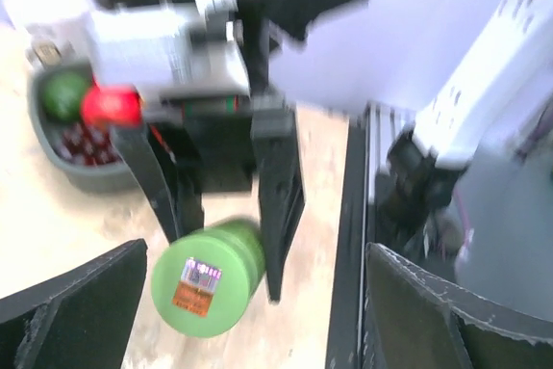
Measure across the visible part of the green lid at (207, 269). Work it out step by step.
True size: about 4.7 cm
Opposite edges: (194, 233), (229, 328)
Size in the image = sqrt((229 - 194)^2 + (328 - 233)^2) = 101 px
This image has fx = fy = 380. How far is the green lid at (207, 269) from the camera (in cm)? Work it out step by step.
Depth = focal length * true size / size in the image = 380 * 4.7 / 101 = 17.7 cm
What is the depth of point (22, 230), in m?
0.431
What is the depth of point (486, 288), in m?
0.494
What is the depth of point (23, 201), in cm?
45.7
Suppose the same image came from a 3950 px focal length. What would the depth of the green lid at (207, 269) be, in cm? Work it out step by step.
Depth = focal length * true size / size in the image = 3950 * 4.7 / 101 = 183.8 cm
